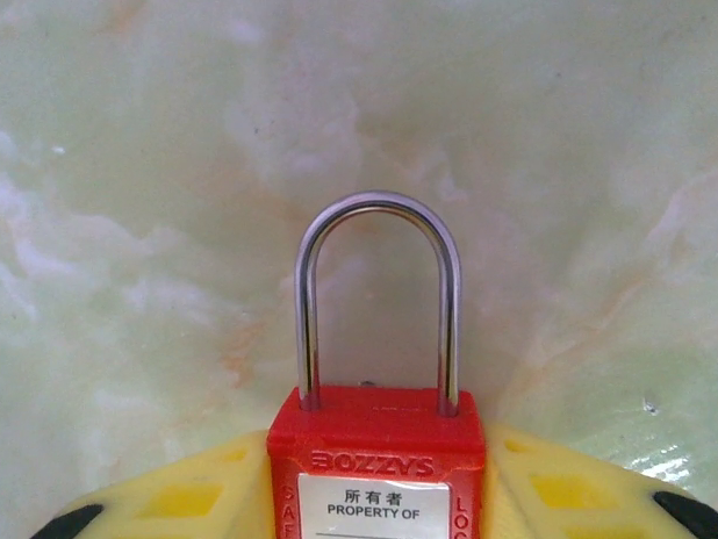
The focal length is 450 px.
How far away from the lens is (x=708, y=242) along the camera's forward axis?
0.270 feet

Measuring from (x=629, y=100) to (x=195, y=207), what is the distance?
8.6cm

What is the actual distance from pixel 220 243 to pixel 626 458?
0.319 feet

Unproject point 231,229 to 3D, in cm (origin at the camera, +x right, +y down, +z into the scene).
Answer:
(-2.7, -0.8, 9.6)

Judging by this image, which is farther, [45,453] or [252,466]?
[45,453]

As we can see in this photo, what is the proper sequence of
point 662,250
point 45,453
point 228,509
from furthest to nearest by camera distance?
point 45,453 → point 662,250 → point 228,509

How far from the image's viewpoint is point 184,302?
0.332ft

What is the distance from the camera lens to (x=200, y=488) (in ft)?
0.235

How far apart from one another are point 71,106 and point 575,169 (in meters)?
0.103

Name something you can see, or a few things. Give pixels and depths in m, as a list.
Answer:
- red padlock (375, 480): 0.077 m

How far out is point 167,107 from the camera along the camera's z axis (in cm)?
9.3

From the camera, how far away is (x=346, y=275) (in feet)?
0.309

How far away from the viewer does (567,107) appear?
3.21 inches

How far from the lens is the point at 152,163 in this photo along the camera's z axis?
0.314 feet

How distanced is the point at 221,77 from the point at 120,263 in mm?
47

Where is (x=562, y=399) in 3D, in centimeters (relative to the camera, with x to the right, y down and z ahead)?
(4.2, 2.7, 9.2)

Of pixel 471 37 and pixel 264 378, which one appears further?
pixel 264 378

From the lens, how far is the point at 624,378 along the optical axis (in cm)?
9.0
